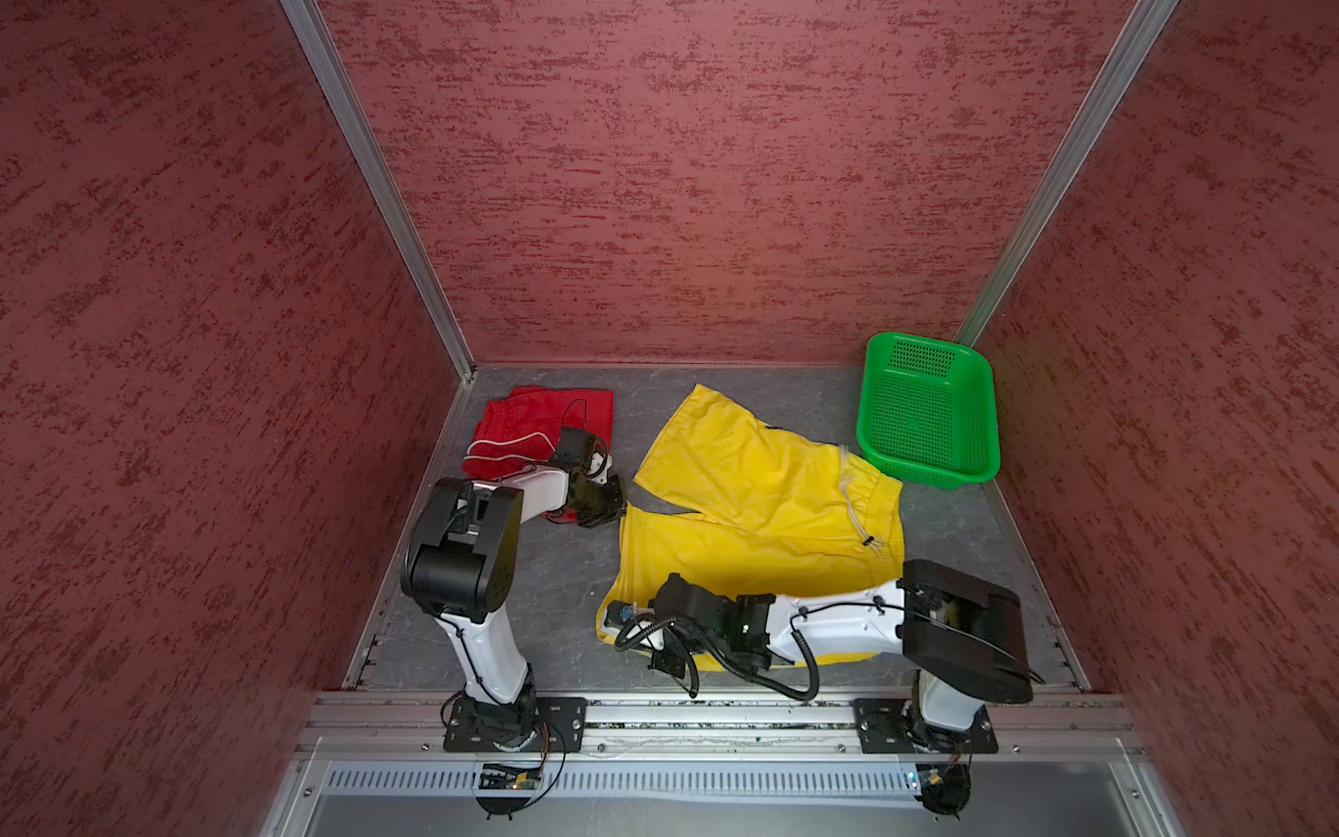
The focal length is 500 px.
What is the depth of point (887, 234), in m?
0.996
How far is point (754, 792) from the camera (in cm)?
70.5
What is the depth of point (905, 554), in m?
0.922
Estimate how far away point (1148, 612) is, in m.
0.734
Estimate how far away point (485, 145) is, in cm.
87.1
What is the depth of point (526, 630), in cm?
84.6
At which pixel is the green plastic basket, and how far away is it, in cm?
(927, 416), 113.7 cm
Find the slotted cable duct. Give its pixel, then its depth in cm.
(572, 780), 71.3 cm
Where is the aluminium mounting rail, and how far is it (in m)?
(337, 724), 0.775 m
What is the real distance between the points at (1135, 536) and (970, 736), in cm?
40.7
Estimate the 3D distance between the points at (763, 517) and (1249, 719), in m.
0.659
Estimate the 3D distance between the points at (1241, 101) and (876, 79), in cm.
44.1
